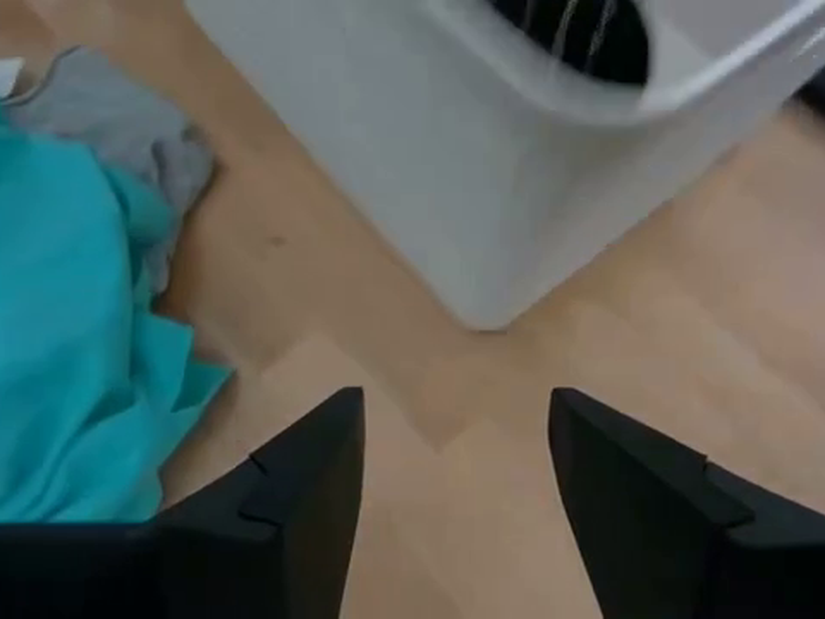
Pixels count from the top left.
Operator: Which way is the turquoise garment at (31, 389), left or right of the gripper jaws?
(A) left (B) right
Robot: (A)
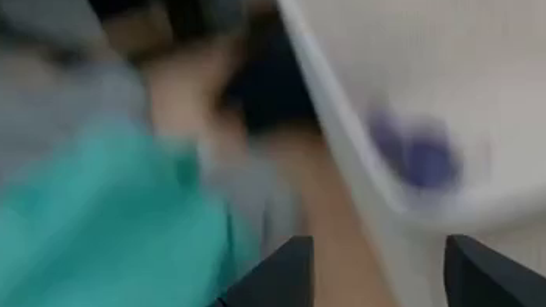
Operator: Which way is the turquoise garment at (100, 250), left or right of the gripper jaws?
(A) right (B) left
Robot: (B)
